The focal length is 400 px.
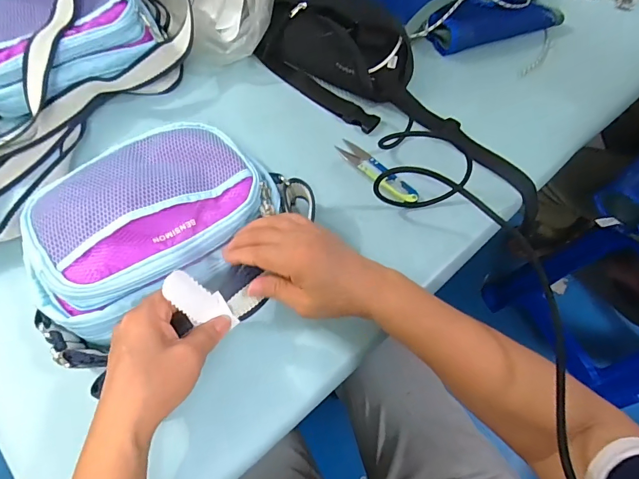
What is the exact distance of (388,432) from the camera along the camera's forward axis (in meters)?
0.500

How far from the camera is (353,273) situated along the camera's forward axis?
31.5 cm

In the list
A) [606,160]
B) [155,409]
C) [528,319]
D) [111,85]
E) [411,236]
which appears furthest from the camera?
[528,319]

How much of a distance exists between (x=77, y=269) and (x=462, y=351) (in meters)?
0.311

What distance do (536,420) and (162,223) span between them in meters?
0.333

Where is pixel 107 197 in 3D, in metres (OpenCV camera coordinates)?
(-0.203, -0.040, 0.388)

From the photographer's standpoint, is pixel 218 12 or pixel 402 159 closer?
pixel 402 159

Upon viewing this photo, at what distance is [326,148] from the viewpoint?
48.4 cm

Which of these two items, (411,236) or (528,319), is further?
(528,319)

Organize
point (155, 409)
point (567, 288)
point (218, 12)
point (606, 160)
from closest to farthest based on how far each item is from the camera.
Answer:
point (155, 409)
point (218, 12)
point (606, 160)
point (567, 288)

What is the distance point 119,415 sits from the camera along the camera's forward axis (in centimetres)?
25.0

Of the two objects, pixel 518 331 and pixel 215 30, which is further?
pixel 518 331

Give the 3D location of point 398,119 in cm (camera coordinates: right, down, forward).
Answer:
(9.9, -15.1, 50.5)

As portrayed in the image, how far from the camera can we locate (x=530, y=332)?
997 mm

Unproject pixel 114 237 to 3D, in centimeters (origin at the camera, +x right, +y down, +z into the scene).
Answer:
(-16.8, -0.2, 33.4)

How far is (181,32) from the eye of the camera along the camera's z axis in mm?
502

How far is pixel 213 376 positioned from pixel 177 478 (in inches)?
3.06

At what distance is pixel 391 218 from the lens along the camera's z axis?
438 millimetres

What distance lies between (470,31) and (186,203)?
46.0cm

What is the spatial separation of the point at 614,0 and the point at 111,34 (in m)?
0.753

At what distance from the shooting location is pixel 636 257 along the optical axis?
0.782 meters

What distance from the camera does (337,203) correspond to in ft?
1.473

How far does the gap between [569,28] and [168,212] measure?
636 mm
